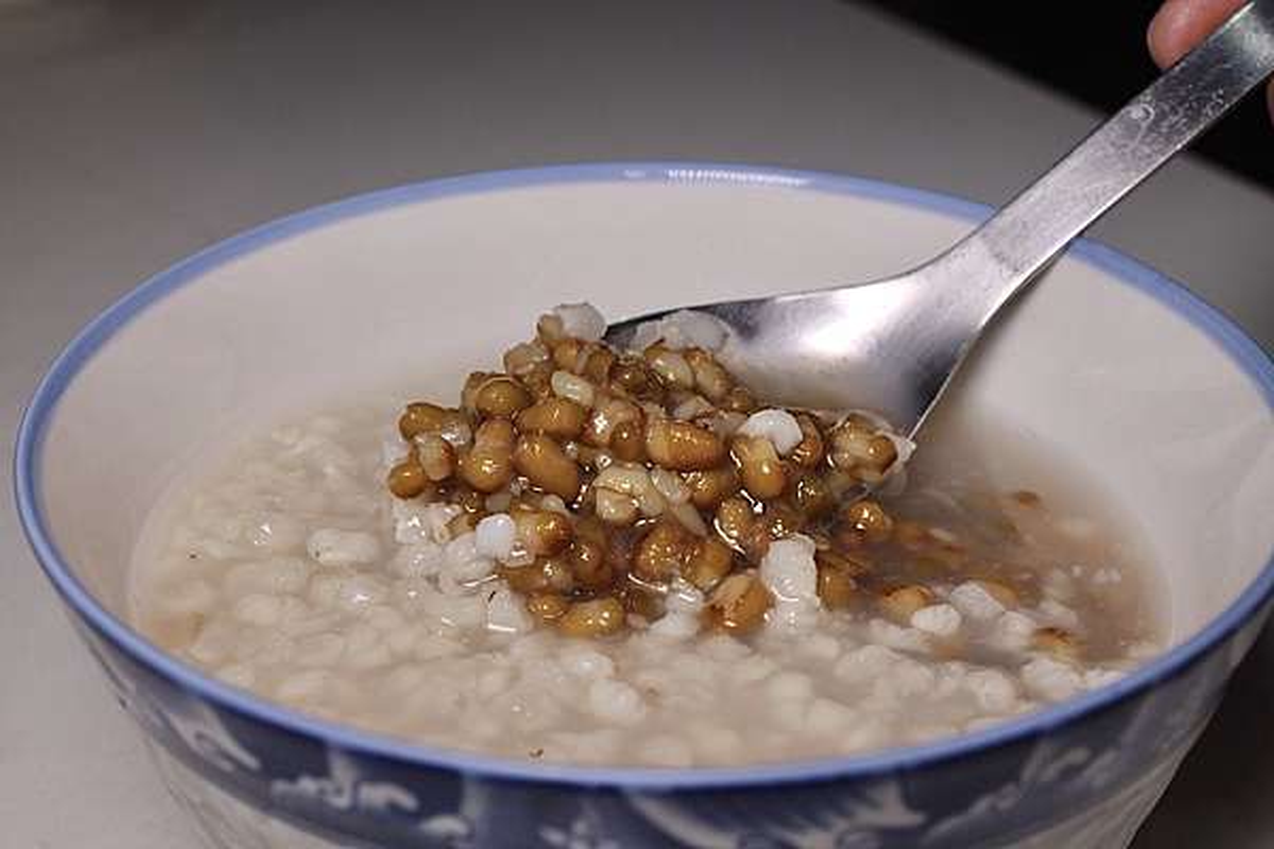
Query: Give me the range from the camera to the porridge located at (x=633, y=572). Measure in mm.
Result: 288 millimetres
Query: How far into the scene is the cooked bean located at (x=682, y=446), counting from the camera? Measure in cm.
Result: 28.8 centimetres
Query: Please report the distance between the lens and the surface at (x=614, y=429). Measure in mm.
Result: 290 millimetres
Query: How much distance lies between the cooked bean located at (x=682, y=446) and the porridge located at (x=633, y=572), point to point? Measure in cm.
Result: 1.3 centimetres
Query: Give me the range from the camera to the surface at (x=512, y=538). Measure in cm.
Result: 28.2 centimetres
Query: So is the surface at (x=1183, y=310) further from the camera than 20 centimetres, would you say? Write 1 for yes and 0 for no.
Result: 1
